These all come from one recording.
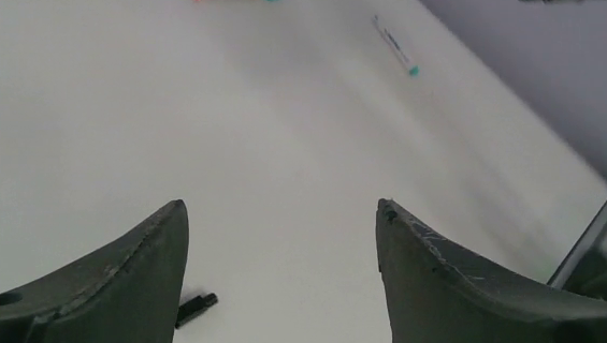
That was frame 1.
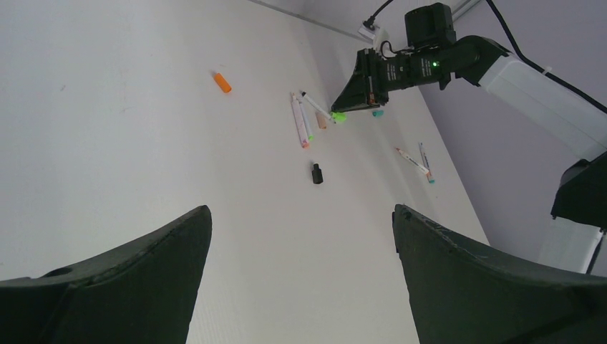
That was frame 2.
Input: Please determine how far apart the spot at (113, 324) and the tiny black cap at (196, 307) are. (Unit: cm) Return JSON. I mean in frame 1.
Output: {"result_cm": 24.9}
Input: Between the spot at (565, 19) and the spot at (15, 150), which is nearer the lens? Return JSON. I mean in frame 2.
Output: {"result": "spot at (15, 150)"}
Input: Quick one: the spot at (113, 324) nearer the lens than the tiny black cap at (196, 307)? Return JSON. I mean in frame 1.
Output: {"result": true}
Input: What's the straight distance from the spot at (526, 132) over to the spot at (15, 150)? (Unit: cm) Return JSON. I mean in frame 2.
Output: {"result_cm": 97.7}
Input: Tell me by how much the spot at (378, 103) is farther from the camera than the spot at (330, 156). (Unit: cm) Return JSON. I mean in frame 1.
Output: {"result_cm": 8.2}
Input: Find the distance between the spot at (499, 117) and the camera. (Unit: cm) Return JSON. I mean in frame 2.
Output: {"result_cm": 82.0}
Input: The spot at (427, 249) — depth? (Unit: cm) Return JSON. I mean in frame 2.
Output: {"result_cm": 10.7}
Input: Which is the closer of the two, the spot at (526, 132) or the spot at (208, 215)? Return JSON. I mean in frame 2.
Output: {"result": "spot at (208, 215)"}
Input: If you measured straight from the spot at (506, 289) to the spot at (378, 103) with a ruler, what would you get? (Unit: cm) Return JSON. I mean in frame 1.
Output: {"result_cm": 48.2}
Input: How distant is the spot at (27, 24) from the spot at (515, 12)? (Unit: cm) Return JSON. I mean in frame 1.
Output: {"result_cm": 66.8}
